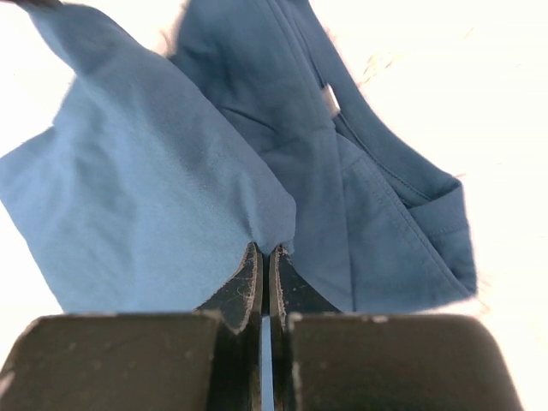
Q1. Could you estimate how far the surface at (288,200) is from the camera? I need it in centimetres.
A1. 15.4

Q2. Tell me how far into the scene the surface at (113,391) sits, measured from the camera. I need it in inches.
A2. 1.2

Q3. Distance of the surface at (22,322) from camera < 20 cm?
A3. Nope.

